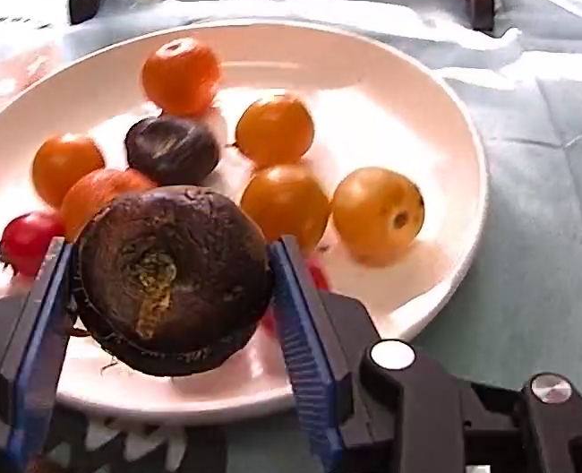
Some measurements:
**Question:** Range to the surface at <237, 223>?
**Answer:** 4.5 inches

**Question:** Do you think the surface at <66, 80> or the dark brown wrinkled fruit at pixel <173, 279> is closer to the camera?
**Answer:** the dark brown wrinkled fruit at pixel <173, 279>

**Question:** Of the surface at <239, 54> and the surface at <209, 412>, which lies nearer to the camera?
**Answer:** the surface at <209, 412>

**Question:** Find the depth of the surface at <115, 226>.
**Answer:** 4.3 inches

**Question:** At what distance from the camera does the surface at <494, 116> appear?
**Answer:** 11.8 inches

